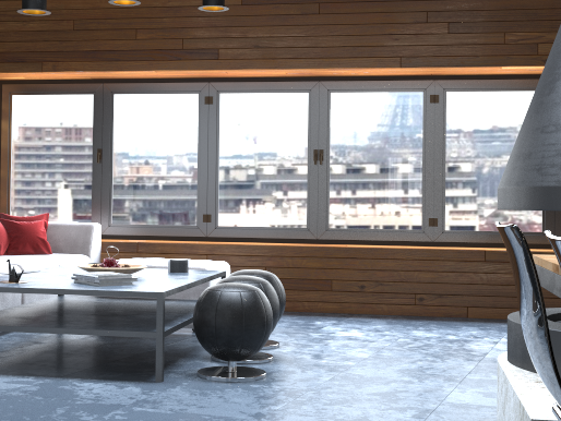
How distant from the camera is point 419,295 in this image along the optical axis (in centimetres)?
769

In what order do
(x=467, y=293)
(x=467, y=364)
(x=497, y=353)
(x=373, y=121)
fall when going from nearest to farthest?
(x=467, y=364) → (x=497, y=353) → (x=467, y=293) → (x=373, y=121)

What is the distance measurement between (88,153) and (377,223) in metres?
2.61

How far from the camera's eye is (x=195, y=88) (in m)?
8.38

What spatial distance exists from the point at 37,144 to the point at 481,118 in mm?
3883

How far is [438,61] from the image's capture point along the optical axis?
25.1 feet

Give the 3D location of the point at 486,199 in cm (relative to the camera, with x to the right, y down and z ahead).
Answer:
(169, -10, 808)

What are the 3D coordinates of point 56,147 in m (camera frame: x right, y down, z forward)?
(-2.01, -0.56, 8.57)

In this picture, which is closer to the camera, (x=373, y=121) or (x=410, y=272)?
(x=410, y=272)

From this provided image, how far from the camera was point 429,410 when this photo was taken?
414cm

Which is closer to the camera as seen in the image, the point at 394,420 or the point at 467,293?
the point at 394,420

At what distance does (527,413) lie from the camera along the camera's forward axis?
2935 mm

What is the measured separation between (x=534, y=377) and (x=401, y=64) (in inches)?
178

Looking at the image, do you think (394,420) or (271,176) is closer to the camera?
(394,420)

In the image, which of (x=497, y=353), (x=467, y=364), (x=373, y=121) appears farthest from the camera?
(x=373, y=121)

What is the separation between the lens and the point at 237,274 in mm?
5806

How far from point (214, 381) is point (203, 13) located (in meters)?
4.06

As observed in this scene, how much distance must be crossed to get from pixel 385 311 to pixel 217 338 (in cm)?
325

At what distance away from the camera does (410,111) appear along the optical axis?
816 centimetres

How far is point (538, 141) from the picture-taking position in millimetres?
3667

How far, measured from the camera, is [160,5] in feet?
26.1

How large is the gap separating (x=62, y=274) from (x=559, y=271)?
3836 millimetres

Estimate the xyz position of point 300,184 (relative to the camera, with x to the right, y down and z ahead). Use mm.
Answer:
(170, -220, 8284)
